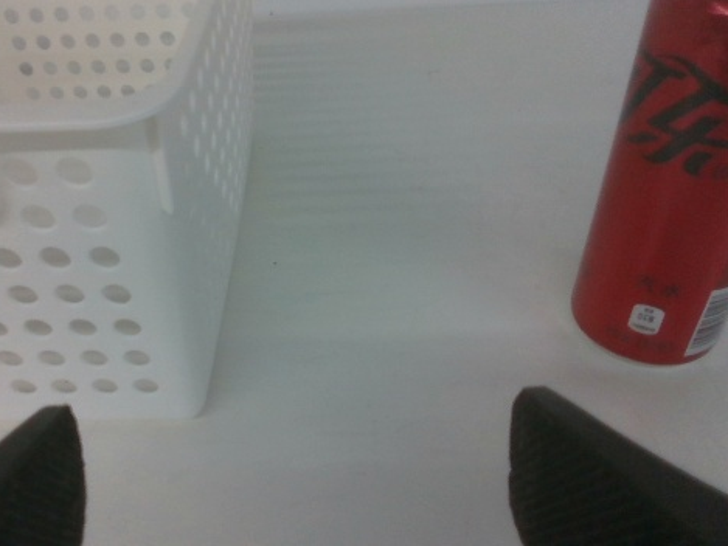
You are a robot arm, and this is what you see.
the can at (682, 172) depth along approach from the jaw tips:
0.11m
the can at (682, 172) vert. offset from the gripper's centerline, wrist cam:
Up 0.02m
the can at (682, 172) left or right of hand:
Right
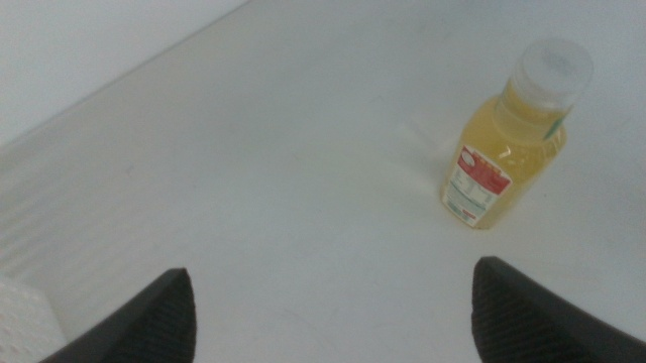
the yellow bottle depth along approach from the jaw tips:
0.18m
the yellow bottle left or right of hand:
Right
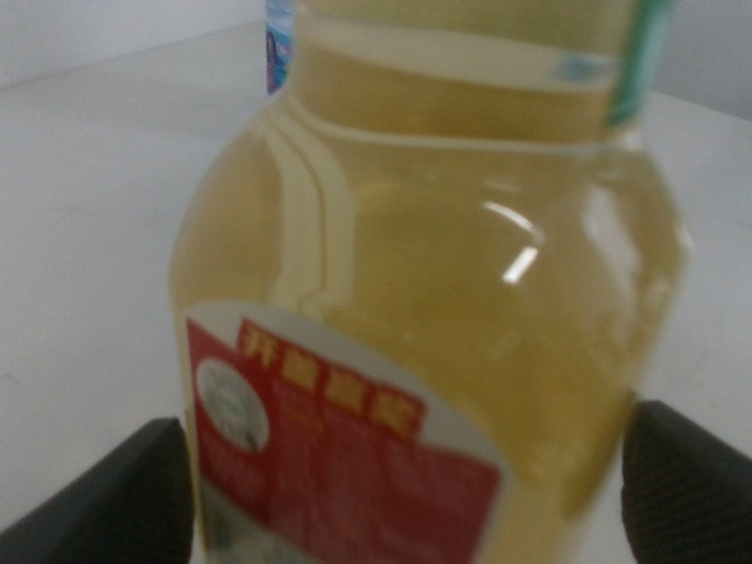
the bottle depth along approach from the jaw tips:
0.16m
